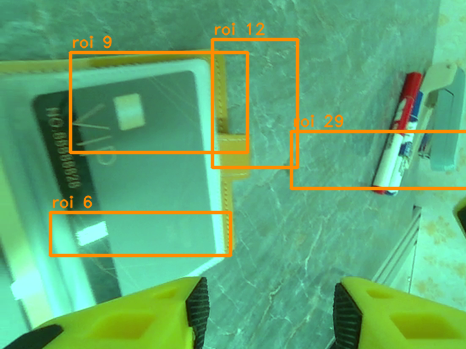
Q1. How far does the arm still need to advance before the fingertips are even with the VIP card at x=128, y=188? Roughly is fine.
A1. 3 centimeters.

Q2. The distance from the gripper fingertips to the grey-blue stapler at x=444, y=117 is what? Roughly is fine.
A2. 39 centimeters.

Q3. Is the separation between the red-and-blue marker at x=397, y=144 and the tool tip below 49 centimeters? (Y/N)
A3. Y.

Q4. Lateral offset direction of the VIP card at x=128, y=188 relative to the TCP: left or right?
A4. Left.

